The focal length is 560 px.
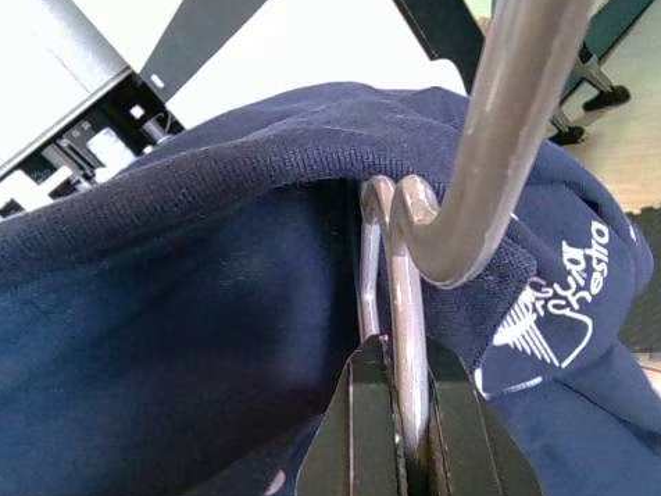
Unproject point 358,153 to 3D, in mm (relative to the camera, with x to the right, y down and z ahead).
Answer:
(4, -15, 87)

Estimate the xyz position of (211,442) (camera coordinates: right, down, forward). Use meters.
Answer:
(-0.023, 0.038, 0.109)

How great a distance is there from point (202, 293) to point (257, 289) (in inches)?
0.45

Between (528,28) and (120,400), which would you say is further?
(120,400)

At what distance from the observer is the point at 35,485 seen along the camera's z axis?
0.345 ft

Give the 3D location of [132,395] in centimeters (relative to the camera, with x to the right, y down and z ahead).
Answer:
(-3.6, 2.7, 10.2)

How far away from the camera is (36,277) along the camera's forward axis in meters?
0.085

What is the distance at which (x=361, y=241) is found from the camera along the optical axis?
0.472 ft

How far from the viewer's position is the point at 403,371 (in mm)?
76

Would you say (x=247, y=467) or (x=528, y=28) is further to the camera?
(x=247, y=467)

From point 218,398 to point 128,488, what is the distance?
0.074 feet

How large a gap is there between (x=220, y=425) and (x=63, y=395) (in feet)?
0.095

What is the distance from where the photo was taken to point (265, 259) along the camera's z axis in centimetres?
11.6

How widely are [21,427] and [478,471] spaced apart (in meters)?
0.084

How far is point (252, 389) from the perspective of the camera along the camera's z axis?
0.112 m

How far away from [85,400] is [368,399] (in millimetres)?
56

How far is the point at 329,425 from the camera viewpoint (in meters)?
0.072

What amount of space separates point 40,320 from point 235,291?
0.117 feet

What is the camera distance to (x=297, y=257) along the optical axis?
0.117 meters

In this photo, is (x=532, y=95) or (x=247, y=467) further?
(x=247, y=467)

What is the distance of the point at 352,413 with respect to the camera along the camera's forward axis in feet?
0.238

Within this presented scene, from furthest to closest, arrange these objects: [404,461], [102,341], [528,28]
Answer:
[102,341] → [404,461] → [528,28]

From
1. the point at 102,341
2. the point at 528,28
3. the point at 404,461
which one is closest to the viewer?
the point at 528,28
